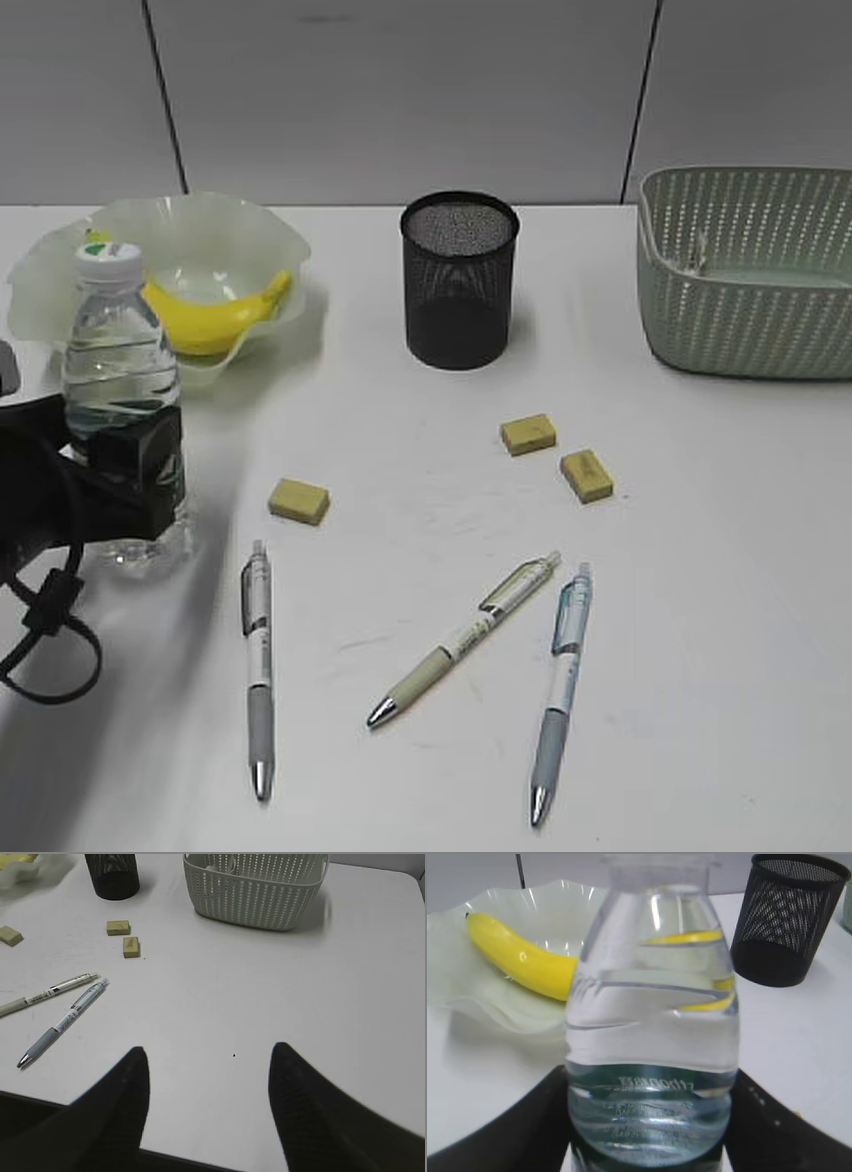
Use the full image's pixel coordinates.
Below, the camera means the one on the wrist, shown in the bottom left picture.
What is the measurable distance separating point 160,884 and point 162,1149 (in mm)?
442

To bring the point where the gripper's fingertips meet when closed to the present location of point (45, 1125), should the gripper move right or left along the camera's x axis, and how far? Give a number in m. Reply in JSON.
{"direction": "left", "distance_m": 0.035}

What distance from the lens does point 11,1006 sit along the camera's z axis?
398 mm

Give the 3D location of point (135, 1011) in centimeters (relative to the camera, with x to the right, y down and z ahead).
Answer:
(-9.8, 1.4, 40.8)

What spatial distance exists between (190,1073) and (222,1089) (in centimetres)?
3.9

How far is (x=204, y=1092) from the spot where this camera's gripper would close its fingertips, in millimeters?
237

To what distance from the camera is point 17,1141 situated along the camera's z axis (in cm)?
6.4

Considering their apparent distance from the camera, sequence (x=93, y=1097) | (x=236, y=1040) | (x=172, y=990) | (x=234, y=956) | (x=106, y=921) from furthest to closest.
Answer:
(x=106, y=921) > (x=234, y=956) > (x=172, y=990) > (x=236, y=1040) > (x=93, y=1097)

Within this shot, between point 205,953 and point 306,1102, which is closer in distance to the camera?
point 306,1102

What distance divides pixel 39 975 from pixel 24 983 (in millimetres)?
20

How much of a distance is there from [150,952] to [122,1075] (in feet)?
1.300

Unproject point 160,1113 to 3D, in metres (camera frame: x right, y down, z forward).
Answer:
(-0.054, 0.115, 0.332)

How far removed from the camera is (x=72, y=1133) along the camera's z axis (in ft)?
0.221

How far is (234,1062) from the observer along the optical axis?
1.209 feet

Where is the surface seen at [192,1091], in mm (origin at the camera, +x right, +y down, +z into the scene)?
(-23, 97, 347)

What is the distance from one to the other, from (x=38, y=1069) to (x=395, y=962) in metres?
0.483

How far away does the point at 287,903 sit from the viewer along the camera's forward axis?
45.6 centimetres

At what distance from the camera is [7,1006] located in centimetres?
39.7

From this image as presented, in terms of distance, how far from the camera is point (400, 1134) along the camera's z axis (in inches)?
2.66

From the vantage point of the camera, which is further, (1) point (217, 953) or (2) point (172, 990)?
(1) point (217, 953)

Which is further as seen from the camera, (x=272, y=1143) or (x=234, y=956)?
(x=234, y=956)

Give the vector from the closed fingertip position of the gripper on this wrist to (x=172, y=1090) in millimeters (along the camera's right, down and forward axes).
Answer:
(-43, 70, 225)

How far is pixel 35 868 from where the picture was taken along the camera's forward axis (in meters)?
0.543

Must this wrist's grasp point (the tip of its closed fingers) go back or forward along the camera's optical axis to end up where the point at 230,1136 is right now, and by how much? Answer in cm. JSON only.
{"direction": "forward", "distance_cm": 19.9}

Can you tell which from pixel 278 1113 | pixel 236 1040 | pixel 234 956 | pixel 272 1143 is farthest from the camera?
pixel 234 956

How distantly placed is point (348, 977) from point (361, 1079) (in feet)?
0.501

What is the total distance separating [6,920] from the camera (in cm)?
50.5
